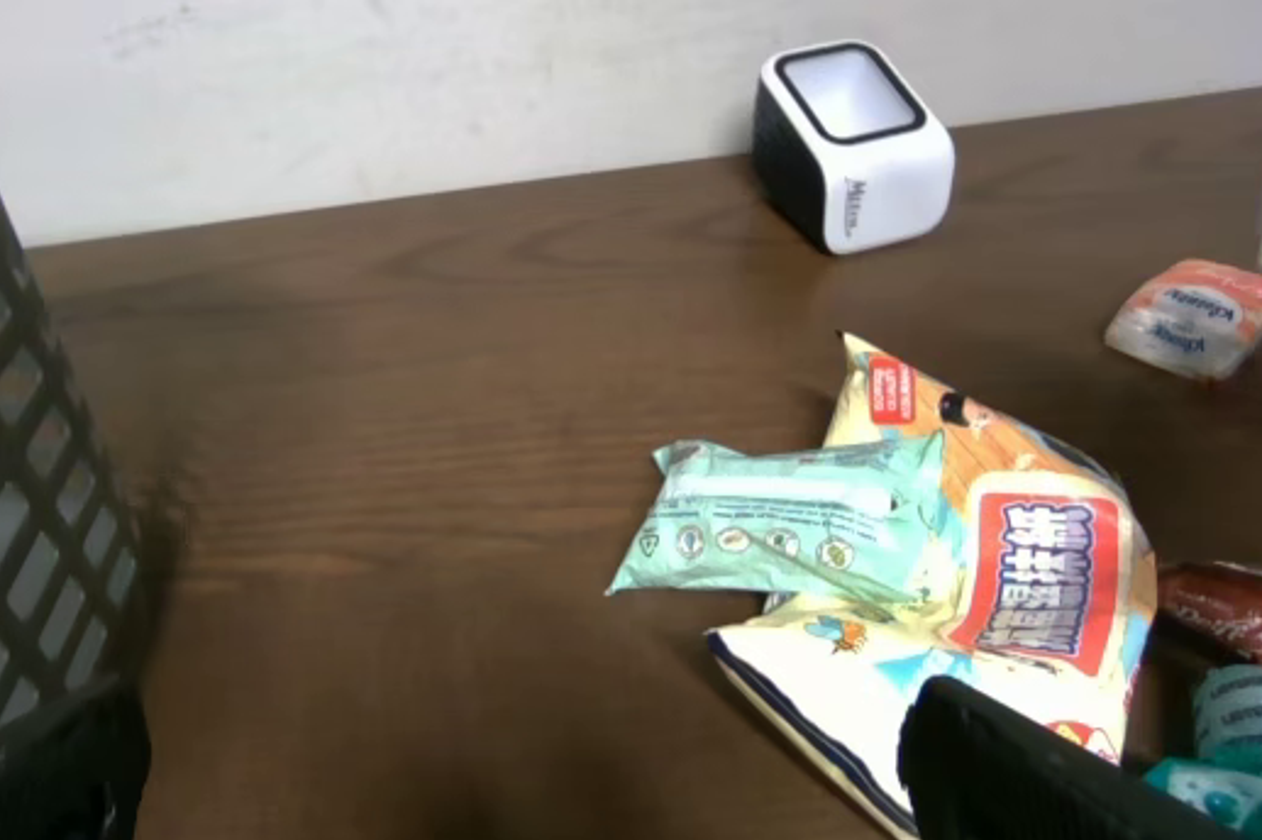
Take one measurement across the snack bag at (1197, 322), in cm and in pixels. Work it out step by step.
Physical span ≈ 5.6 cm
Opposite edges: (1182, 375), (1215, 265)
Span in pixels = sqrt((1215 - 1182)^2 + (375 - 265)^2) = 115 px
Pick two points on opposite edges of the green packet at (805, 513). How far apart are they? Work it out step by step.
Physical span ≈ 10.0 cm
Opposite edges: (653, 508), (936, 519)
Span in pixels = sqrt((936 - 653)^2 + (519 - 508)^2) = 283 px
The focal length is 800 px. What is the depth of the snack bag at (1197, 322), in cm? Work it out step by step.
Depth = focal length * physical span / span in pixels = 800 * 5.6 / 115 = 39.0 cm
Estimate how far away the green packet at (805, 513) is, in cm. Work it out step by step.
Depth = focal length * physical span / span in pixels = 800 * 10.0 / 283 = 28.3 cm
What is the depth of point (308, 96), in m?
0.545
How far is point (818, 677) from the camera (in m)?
0.234
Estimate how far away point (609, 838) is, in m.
0.259
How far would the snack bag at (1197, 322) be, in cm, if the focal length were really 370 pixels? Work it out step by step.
Depth = focal length * physical span / span in pixels = 370 * 5.6 / 115 = 18.0 cm
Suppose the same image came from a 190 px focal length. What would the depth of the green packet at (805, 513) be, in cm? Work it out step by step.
Depth = focal length * physical span / span in pixels = 190 * 10.0 / 283 = 6.7 cm
